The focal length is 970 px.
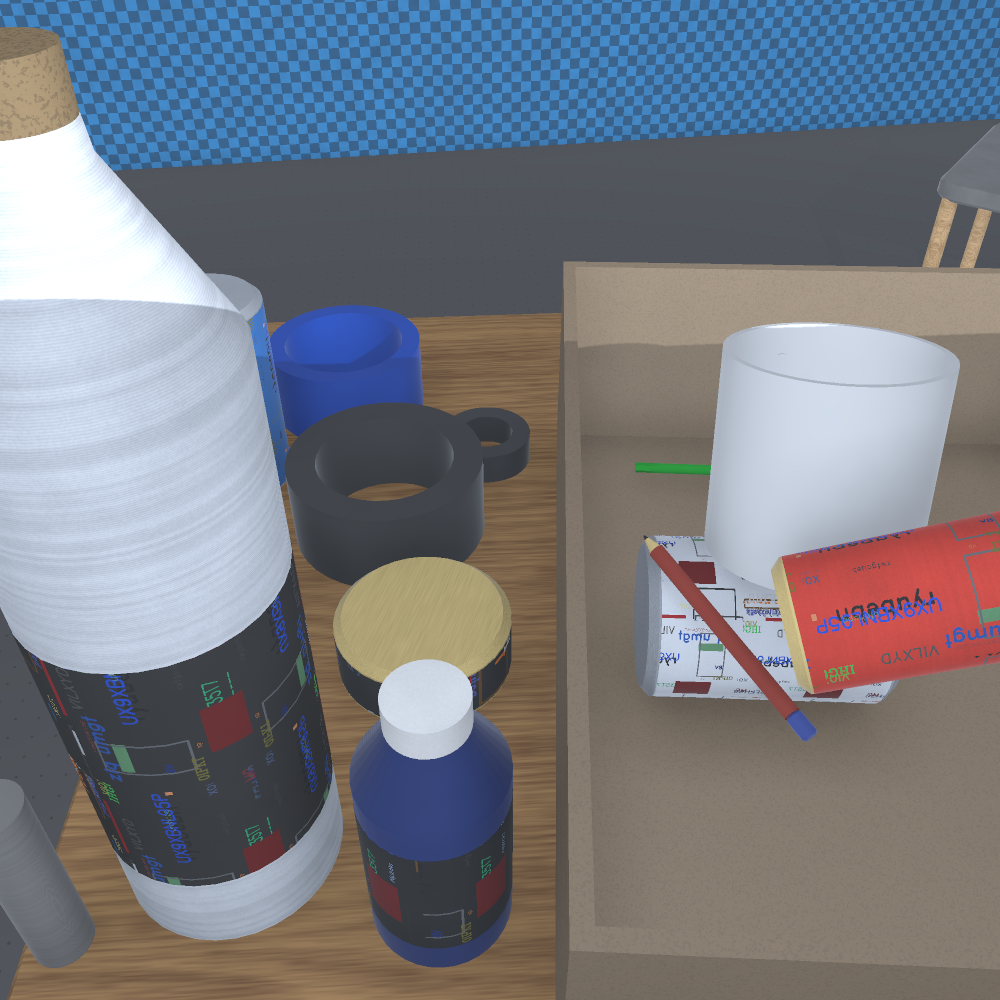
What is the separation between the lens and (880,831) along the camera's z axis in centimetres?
40.6

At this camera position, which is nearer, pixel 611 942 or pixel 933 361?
pixel 611 942

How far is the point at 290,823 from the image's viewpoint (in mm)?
353

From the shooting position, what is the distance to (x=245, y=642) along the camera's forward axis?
292 millimetres

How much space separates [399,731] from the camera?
0.299 meters

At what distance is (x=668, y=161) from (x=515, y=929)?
297.7 centimetres

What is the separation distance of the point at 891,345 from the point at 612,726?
21.0cm

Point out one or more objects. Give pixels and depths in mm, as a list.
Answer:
- bottle (434,817): 310 mm

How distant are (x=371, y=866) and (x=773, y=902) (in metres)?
0.161

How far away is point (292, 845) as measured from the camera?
0.360 metres

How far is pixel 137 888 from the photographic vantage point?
0.368 metres

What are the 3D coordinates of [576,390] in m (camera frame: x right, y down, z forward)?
(0.036, -0.051, 0.453)

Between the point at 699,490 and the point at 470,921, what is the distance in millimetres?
309

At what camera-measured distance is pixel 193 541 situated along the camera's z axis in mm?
259

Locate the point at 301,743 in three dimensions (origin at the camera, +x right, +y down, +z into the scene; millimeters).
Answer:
(-70, 86, 341)

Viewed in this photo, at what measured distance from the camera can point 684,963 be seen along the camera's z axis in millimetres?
251

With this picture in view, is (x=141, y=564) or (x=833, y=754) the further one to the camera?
(x=833, y=754)

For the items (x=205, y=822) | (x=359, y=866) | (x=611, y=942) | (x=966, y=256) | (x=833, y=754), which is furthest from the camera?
(x=966, y=256)
